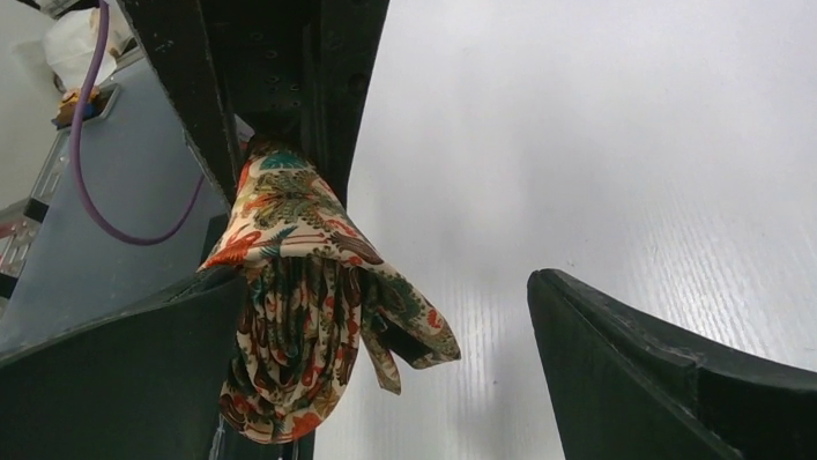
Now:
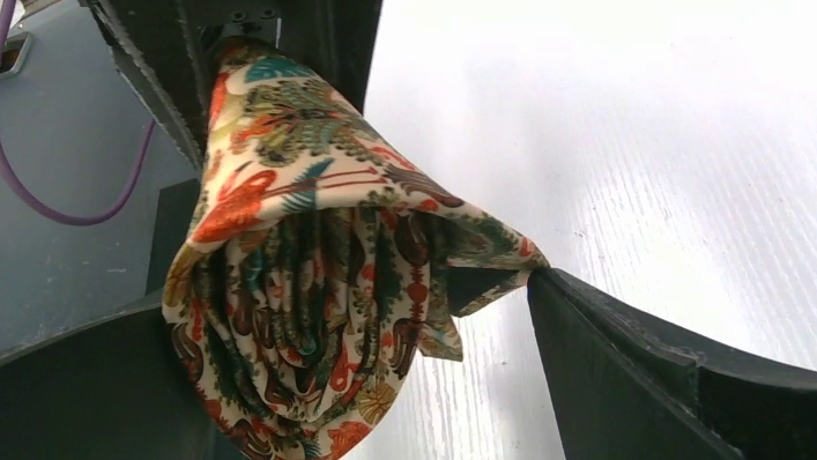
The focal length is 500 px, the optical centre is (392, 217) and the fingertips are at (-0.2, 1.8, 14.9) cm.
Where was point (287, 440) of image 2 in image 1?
[262, 418]
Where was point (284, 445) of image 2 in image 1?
[259, 420]
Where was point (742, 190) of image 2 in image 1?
[728, 226]
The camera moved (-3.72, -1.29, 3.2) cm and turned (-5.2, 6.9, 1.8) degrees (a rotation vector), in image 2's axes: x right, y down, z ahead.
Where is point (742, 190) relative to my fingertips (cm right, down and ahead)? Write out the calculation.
Same point in image 1: (728, 226)
Lens distortion: small
With the camera's turn undone = (728, 226) rotated by (5.2, -6.9, -1.8) degrees = (647, 172)
Parallax in x = 647 − 742 = -95 px
Pixels from centre = 647 − 392 = 255 px
Depth = (focal length × move right − pixels from centre × move ahead) / parallax = (500 × (-3.72) − 255 × 3.2) / (-95) = (-1860 − 816) / (-95) = -2676 / (-95) = 28.2 cm
Right of the camera ≈ 20.0 cm
Down from the camera ≈ -1.6 cm
From the fingertips = (right, down, depth) − fingertips = (20.0, -1.6, 28.2) − (-0.2, 1.8, 14.9) = (20.2, -3.4, 13.3) cm
Would the fingertips close on that exact spot? no
